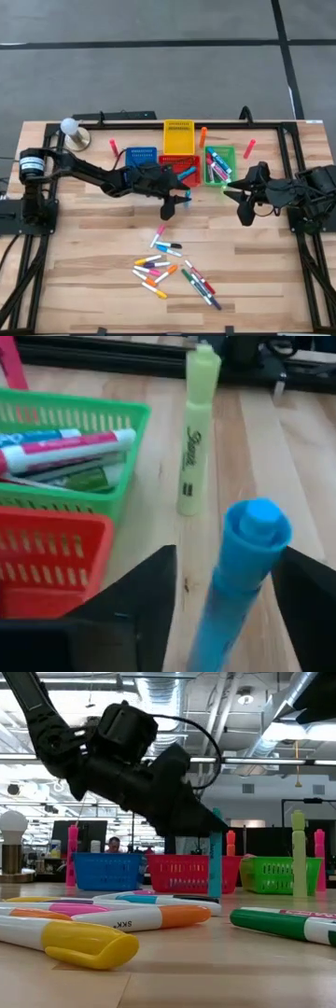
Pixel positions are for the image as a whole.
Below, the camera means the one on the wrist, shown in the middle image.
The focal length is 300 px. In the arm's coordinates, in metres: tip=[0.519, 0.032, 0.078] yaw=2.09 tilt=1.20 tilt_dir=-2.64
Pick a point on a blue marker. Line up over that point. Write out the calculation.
Blue marker: pixel (248, 555)
Going straight down, the gripper lands at: (211, 657)
Offset right in the image: about 0.002 m
Offset up in the image: about -0.019 m (measured parallel to the ground, though from here the point appears above the landing spot)
Image right, in the arm's axes = (cos(yaw), sin(yaw)) = (cos(2.09), sin(2.09)) = (-0.496, 0.868)
Image up, in the arm's axes = (-sin(yaw), cos(yaw)) = (-0.868, -0.496)
Move = offset right * image right + offset up * image up = 0.002 * (-0.496, 0.868) + (-0.019) * (-0.868, -0.496) = (0.015, 0.011) m
New position = tip + move = (0.519, 0.032) + (0.015, 0.011) = (0.534, 0.043) m
Length of the move = sqrt(0.015^2 + 0.011^2) = 0.019 m
Lined up before moving (within 0.02 m)? 0.019 < 0.02, so yes
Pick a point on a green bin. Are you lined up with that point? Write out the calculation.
Green bin: pixel (39, 495)
Going straight down, the gripper lands at: (211, 657)
Offset right in the image: about -0.096 m
Offset up in the image: about 0.056 m
Image right, in the arm's axes = (cos(yaw), sin(yaw)) = (cos(2.09), sin(2.09)) = (-0.496, 0.868)
Image up, in the arm's axes = (-sin(yaw), cos(yaw)) = (-0.868, -0.496)
Move = offset right * image right + offset up * image up = -0.096 * (-0.496, 0.868) + 0.056 * (-0.868, -0.496) = (-0.001, -0.111) m
New position = tip + move = (0.519, 0.032) + (-0.001, -0.111) = (0.518, -0.079) m
Length of the move = sqrt((-0.001)^2 + (-0.111)^2) = 0.111 m
Lined up (within 0.02 m)? 0.111 >= 0.02, so no
